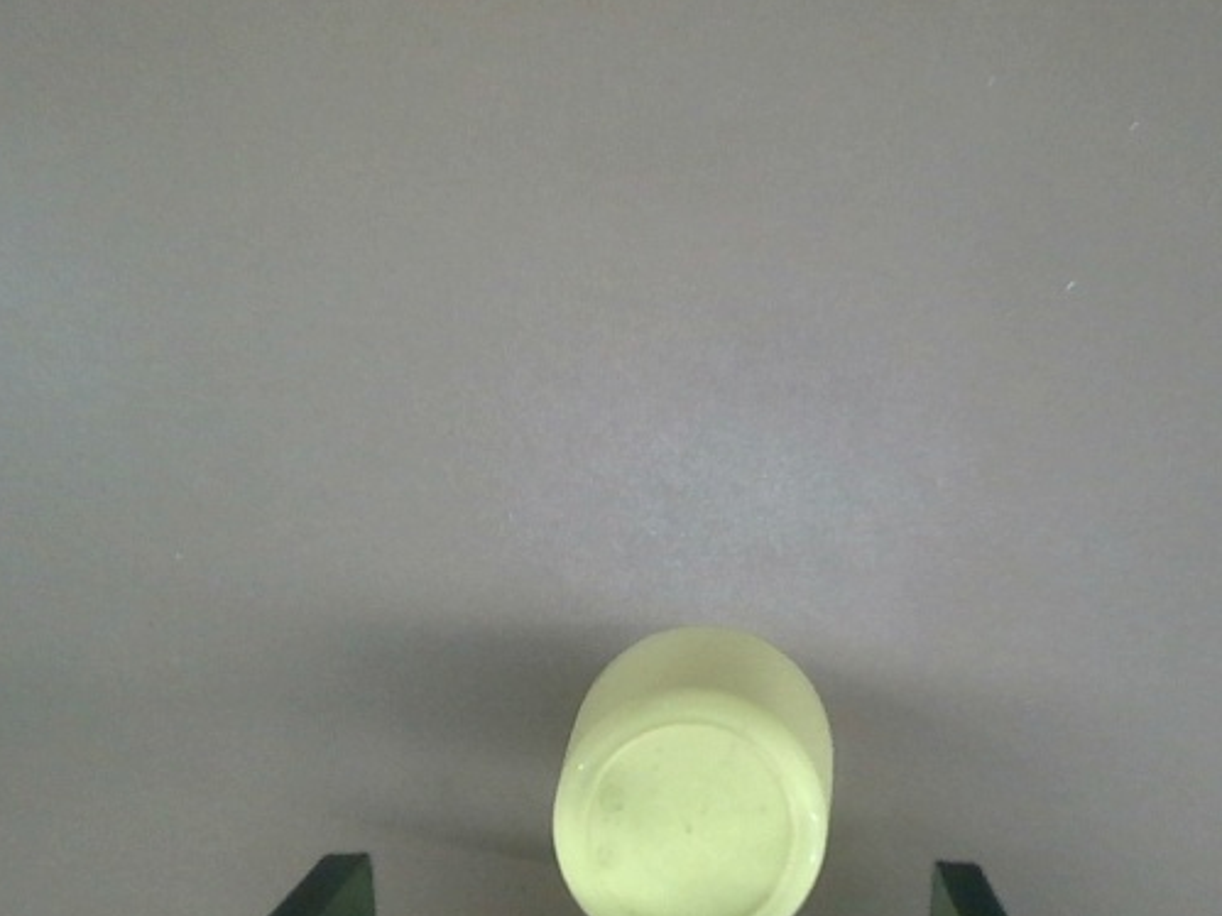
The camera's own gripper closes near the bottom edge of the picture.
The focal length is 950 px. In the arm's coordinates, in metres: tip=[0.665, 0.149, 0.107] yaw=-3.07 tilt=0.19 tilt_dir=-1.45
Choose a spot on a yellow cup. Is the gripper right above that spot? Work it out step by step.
Yellow cup: at (696, 819)
Spot straight below the gripper: (670, 845)
Error right in the image ≈ 0.005 m
Error up in the image ≈ 0.006 m
Image right, in the arm's axes = (cos(yaw), sin(yaw)) = (cos(-3.07), sin(-3.07)) = (-0.997, -0.072)
Image up, in the arm's axes = (-sin(yaw), cos(yaw)) = (0.072, -0.997)
Move = error right × image right + error up × image up = 0.005 × (-0.997, -0.072) + 0.006 × (0.072, -0.997) = (-0.005, -0.006) m
Target = tip + move = (0.665, 0.149) + (-0.005, -0.006) = (0.660, 0.143) m
Length of the move = √((-0.005)² + (-0.006)²) = 0.008 m
Lined up (within 0.02 m)? 0.008 < 0.02, so yes
